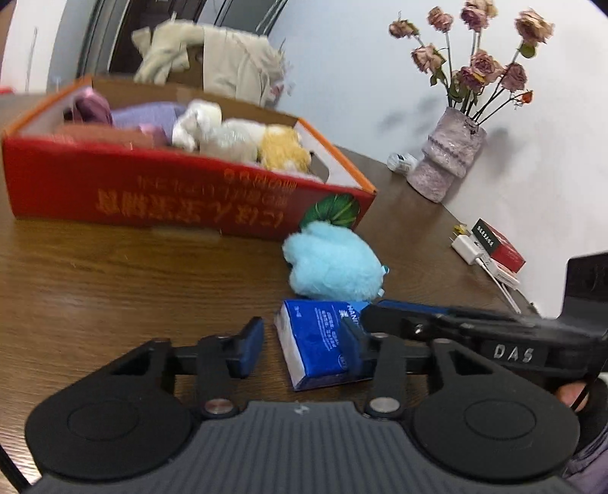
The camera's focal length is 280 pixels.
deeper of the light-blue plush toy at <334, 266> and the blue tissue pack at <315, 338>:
the light-blue plush toy
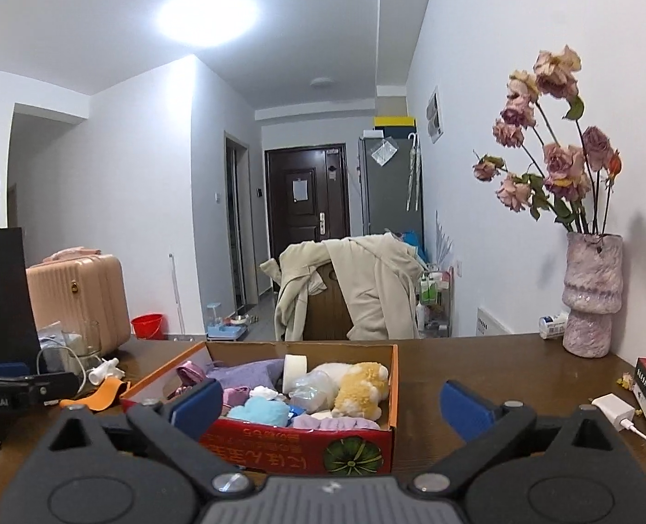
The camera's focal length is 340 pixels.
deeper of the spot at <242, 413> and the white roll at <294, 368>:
the white roll at <294, 368>
